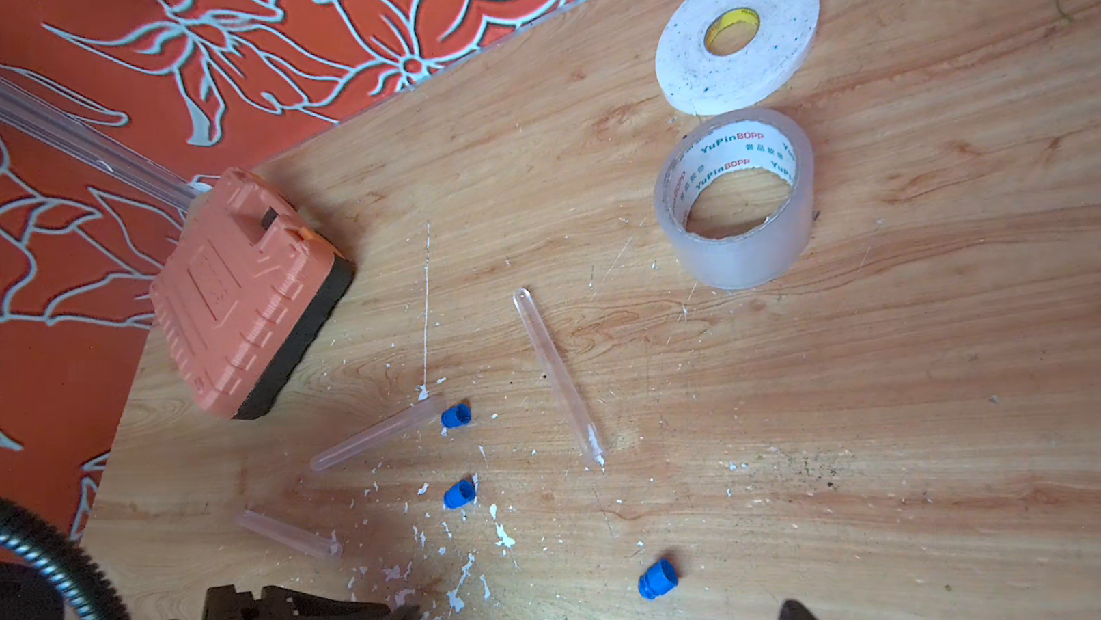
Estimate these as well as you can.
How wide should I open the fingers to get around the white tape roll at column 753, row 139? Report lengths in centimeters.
9.3 cm or so.
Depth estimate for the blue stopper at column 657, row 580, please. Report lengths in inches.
Looks like 10.3 in.
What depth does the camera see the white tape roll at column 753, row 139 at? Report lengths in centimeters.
That's 29.7 cm.
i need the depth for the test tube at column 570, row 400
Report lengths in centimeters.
Close to 33.1 cm.
